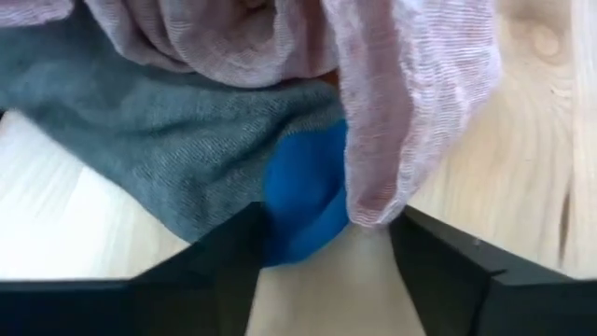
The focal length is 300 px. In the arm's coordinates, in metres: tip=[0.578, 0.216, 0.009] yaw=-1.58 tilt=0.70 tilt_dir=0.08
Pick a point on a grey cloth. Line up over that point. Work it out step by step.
Grey cloth: pixel (159, 148)
Where the gripper would land: (329, 220)
Error right in the picture ≈ -0.057 m
Error up in the picture ≈ 0.021 m
Picture right, in the arm's axes = (cos(yaw), sin(yaw)) = (cos(-1.58), sin(-1.58)) = (-0.009, -1.000)
Picture up, in the arm's axes = (-sin(yaw), cos(yaw)) = (1.000, -0.009)
Move = error right × picture right + error up × picture up = -0.057 × (-0.009, -1.000) + 0.021 × (1.000, -0.009) = (0.022, 0.057) m
New position = tip + move = (0.578, 0.216) + (0.022, 0.057) = (0.600, 0.273) m
Length of the move = √(0.022² + 0.057²) = 0.061 m
Already lined up (within 0.02 m)? 0.061 ≥ 0.02, so no
